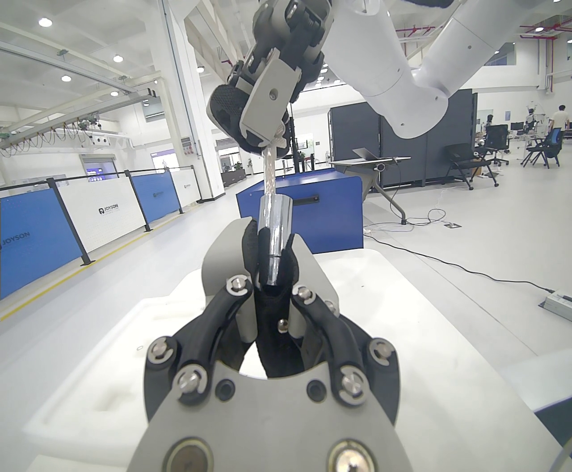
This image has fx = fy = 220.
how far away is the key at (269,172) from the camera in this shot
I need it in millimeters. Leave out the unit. 148
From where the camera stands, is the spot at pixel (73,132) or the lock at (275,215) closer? lock at (275,215)
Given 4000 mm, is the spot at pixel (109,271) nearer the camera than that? yep
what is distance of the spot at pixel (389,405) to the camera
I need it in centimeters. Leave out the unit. 5.8
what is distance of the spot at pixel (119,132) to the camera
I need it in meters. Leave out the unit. 6.252
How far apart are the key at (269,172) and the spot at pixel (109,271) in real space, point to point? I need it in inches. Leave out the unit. 119.5
